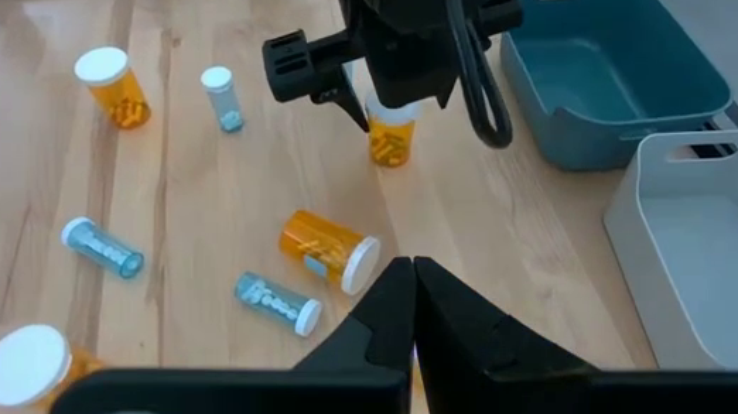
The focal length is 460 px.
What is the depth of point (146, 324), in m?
0.34
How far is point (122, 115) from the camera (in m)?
0.43
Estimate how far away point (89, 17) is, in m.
0.55
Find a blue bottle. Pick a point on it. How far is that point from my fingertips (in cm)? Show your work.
Where the fingertips would meet: at (409, 274), depth ≈ 10.9 cm
Blue bottle: at (95, 243), depth ≈ 35.3 cm
Ahead = object depth − fingertip depth = 35.3 − 10.9 = 24.4 cm
Right of the fingertips ≈ -21.9 cm
Down from the fingertips ≈ 1.8 cm
Total distance = √(ahead² + right² + down²) = √(24.4² + (-21.9)² + 1.8²) = 32.8 cm
